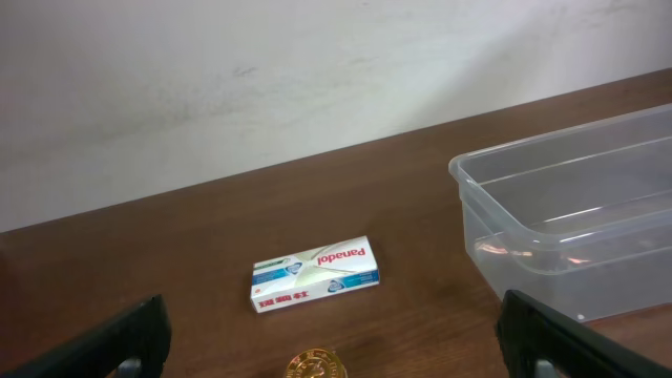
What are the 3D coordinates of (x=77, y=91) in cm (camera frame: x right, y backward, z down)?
(-41.8, -54.2, -15.8)

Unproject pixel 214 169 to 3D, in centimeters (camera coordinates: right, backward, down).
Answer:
(-22.8, -63.3, -3.8)

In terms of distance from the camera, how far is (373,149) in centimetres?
61.1

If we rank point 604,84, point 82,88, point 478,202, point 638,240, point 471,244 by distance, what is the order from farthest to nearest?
point 604,84 → point 82,88 → point 471,244 → point 478,202 → point 638,240

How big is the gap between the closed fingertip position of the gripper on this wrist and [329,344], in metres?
0.21

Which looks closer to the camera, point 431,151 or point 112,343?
point 112,343

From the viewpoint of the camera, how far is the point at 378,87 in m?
0.60

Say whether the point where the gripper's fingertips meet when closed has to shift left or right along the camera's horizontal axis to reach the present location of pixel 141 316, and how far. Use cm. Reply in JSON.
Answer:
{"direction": "left", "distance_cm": 4.7}

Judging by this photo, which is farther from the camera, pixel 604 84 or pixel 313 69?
pixel 604 84

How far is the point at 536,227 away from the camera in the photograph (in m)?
0.35

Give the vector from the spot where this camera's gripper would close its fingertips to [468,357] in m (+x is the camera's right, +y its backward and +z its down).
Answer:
(0.098, -0.156, 0.091)

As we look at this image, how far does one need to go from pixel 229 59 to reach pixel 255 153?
6.57 inches

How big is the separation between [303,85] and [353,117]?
0.10 metres

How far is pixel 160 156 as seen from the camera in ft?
1.99

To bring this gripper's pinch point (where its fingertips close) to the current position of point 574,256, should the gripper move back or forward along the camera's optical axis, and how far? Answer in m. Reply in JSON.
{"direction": "forward", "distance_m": 0.113}

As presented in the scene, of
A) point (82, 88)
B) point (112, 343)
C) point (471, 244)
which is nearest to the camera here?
point (112, 343)

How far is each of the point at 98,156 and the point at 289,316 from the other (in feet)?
1.63

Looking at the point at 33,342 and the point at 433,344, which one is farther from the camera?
the point at 33,342

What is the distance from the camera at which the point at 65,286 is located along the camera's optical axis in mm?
443

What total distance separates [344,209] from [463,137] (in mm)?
261

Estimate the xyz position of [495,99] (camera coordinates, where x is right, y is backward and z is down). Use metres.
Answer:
(0.297, -0.640, -0.171)

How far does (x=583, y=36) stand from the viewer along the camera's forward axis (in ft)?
1.99

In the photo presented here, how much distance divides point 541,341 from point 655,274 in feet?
0.75

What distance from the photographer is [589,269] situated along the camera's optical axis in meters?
0.22

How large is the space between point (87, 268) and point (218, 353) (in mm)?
294

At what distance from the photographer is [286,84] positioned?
579 mm

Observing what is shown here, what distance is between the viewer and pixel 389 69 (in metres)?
0.59
